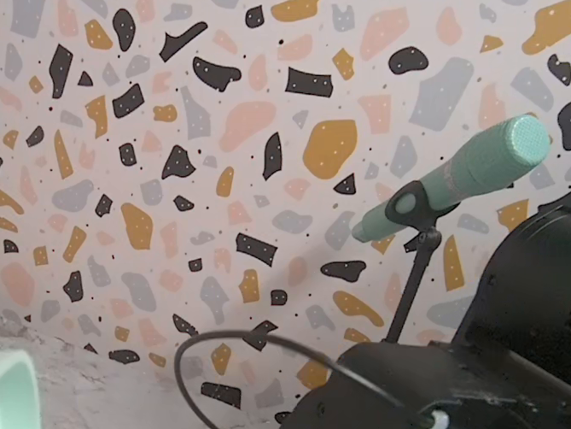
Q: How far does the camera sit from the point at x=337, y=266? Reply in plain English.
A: The point at x=337, y=266 lies at roughly 72.5cm from the camera.
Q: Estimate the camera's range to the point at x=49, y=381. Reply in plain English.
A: The point at x=49, y=381 has a depth from the camera of 59.7cm.
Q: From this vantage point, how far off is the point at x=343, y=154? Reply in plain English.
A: The camera depth at the point at x=343, y=154 is 71.5cm.
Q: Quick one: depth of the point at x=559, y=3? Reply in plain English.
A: Looking through the camera, the point at x=559, y=3 is about 67.9cm away.
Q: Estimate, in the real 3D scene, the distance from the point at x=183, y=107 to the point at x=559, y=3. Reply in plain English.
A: The estimated distance from the point at x=559, y=3 to the point at x=183, y=107 is 38.6cm.
